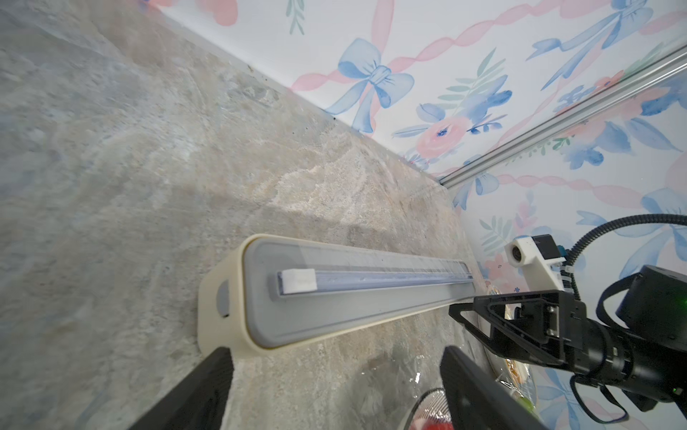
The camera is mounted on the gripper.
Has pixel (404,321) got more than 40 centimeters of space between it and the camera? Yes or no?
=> No
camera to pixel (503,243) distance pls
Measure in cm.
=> Its depth is about 68.1 centimeters.
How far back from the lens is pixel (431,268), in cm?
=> I'd say 25.7 centimeters.
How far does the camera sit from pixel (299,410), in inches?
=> Close to 6.4 inches.
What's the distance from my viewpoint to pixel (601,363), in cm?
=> I'd estimate 24.4 centimeters.
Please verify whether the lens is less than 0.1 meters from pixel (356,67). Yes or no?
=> No
